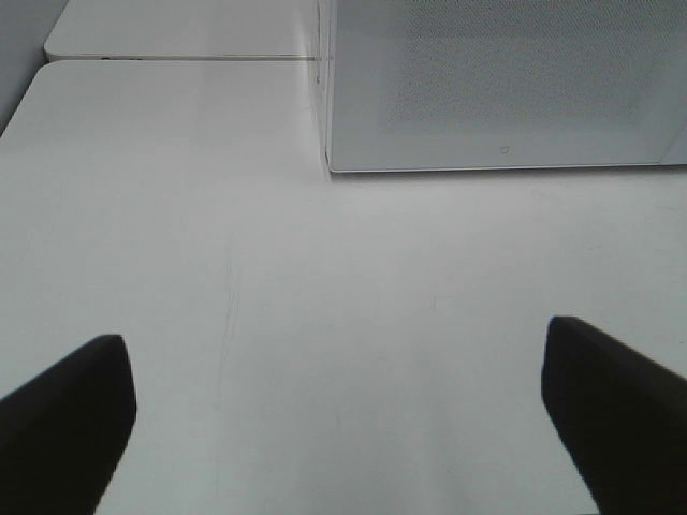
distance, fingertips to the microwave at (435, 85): 39 cm
